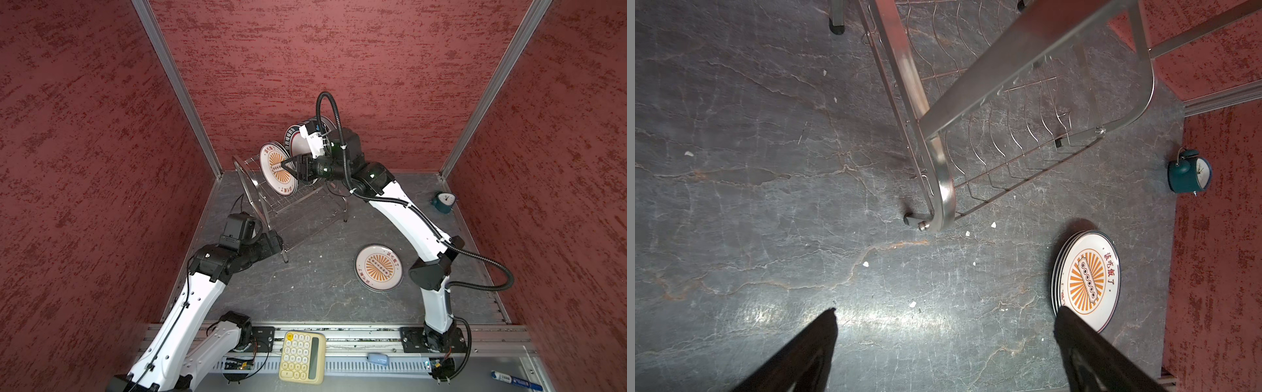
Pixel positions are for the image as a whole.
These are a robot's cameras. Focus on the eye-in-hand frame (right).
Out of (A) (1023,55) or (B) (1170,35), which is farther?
(B) (1170,35)

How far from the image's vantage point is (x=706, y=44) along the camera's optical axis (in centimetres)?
20.8

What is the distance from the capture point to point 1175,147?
2.022 ft

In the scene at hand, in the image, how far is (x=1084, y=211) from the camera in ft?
1.445

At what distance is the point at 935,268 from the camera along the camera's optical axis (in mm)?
302

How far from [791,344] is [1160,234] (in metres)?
0.784

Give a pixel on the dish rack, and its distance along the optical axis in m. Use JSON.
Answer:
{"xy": [942, 183], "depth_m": 0.146}

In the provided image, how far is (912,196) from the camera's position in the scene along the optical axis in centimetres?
29.0

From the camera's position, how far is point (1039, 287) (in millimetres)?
384

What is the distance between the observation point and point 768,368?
65 mm

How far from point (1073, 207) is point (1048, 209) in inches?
2.75

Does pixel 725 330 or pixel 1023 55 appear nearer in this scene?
pixel 1023 55

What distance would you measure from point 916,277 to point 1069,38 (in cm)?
27.9

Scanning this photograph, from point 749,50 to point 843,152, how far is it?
4.92 inches

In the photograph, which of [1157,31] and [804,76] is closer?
[804,76]

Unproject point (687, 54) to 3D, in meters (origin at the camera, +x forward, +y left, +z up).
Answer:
(0.203, 0.238, 0.121)

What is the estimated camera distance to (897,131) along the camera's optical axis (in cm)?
28.4

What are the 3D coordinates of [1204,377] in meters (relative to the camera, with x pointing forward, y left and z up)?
(0.543, -0.637, -0.419)
